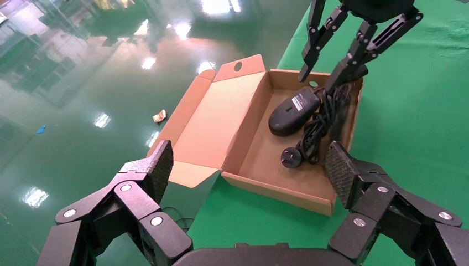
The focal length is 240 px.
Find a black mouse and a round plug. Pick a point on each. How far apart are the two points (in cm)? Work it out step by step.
Black mouse: pixel (292, 110), depth ≈ 41.9 cm
Round plug: pixel (291, 157), depth ≈ 40.0 cm
Offset across the image ≈ 8.0 cm
Depth offset = 41.9 − 40.0 = 1.9 cm
Distance = √(offset across the image² + depth offset²) = √(8.0² + 1.9²) = 8.2 cm
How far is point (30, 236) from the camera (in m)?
0.546
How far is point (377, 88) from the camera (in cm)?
45.0
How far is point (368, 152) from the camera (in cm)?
39.3
